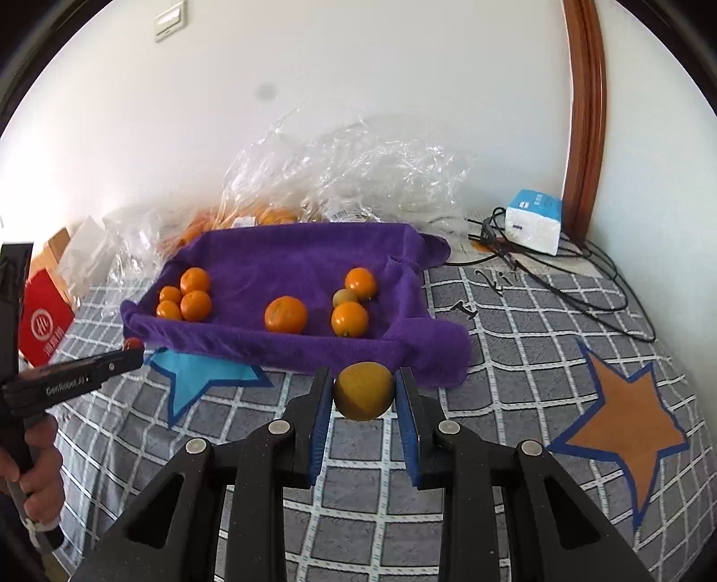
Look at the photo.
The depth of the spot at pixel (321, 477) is 6.3 in.
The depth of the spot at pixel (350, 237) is 14.2 in.
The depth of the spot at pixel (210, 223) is 17.8 in.
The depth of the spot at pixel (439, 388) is 8.1 in.
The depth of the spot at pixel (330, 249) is 14.5 in.
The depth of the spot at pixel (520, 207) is 13.5 in.
